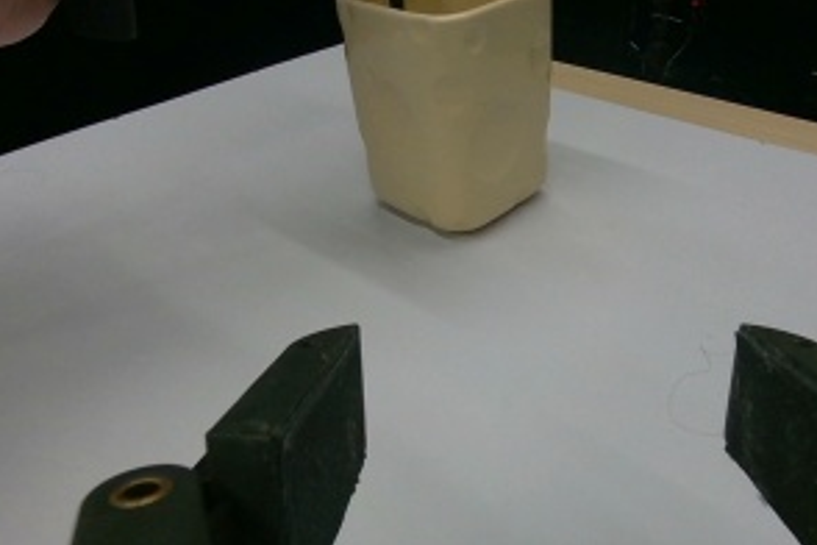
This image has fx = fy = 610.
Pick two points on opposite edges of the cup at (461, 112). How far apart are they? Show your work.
True size ≈ 9.6 cm
Edge pixels: (357, 112), (548, 112)
Apparent size = 548 − 357 = 191 px
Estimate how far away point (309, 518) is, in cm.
7.4
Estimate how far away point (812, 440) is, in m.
0.077
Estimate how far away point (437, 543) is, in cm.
18.9
